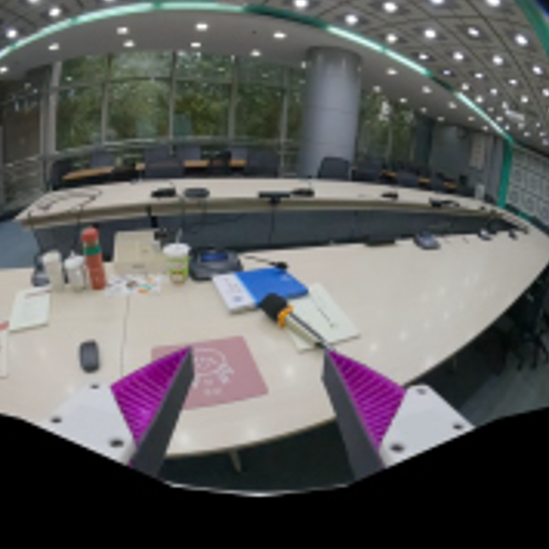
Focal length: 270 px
> The mouse near (x=90, y=356) is how far from the camera in m?
0.55
> depth of the surface at (x=66, y=69)
(in m)
2.76
> Out of the surface at (x=214, y=66) and the surface at (x=464, y=158), which is closer in?
surface at (x=214, y=66)
> Need depth of the surface at (x=445, y=205) from the camera. (in m)
3.17
